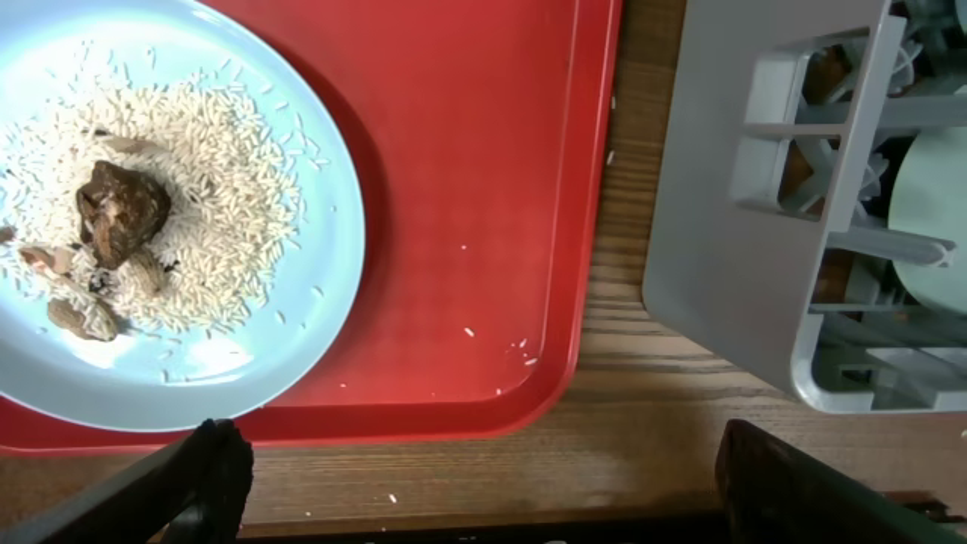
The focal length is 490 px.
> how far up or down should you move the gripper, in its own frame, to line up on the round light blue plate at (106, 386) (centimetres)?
7.3 down
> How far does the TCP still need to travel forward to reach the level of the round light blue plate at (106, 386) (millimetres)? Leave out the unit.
107
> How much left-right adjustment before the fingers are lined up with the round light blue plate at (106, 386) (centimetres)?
17.4 left
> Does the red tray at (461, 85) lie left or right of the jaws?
left
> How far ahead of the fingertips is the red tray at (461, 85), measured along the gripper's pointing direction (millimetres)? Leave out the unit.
168
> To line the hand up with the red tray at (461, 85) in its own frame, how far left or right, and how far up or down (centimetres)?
1.0 left, then 5.1 up
